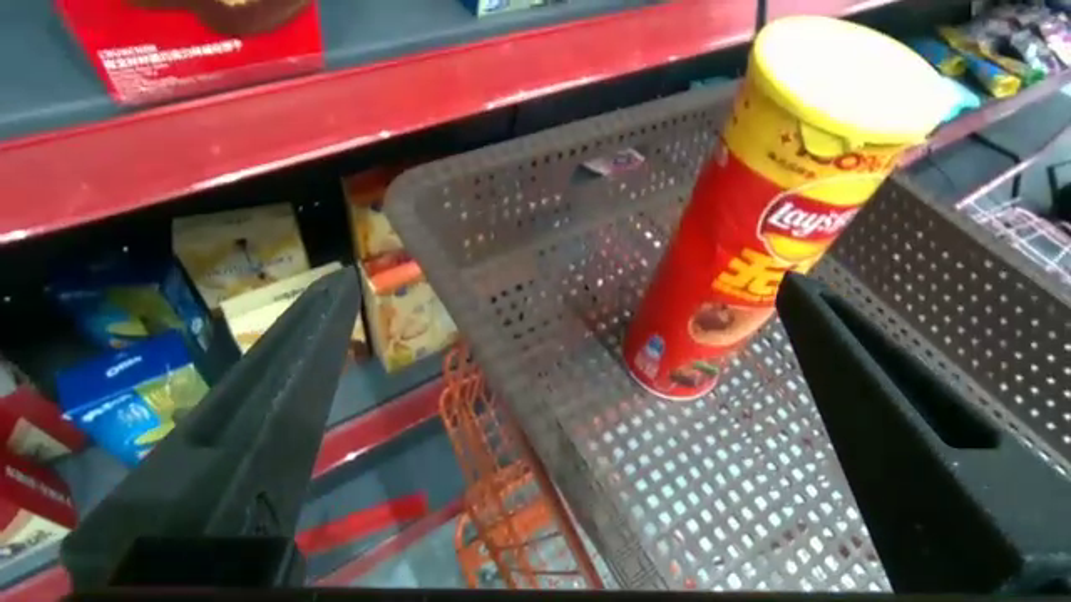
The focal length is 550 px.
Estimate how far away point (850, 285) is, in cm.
41.9
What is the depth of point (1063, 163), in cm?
145.9
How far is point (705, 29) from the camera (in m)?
0.391
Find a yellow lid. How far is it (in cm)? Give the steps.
Position in the image: (860, 89)
Opposite edges: (761, 33), (935, 127)
Size in pixels = sqrt((935 - 761)^2 + (127 - 33)^2) = 198 px
Real size ≈ 6.9 cm
Depth = focal length * real size / size in pixels = 550 * 6.9 / 198 = 19.2 cm
